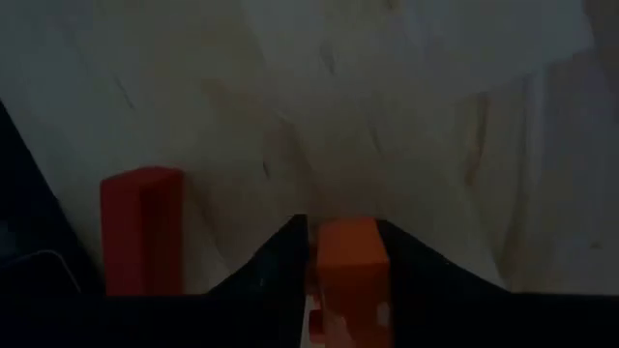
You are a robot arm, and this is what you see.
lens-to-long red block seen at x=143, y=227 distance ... 10 centimetres
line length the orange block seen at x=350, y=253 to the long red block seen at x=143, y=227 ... 6 centimetres
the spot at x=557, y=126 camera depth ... 9 centimetres
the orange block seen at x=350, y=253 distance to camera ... 8 centimetres
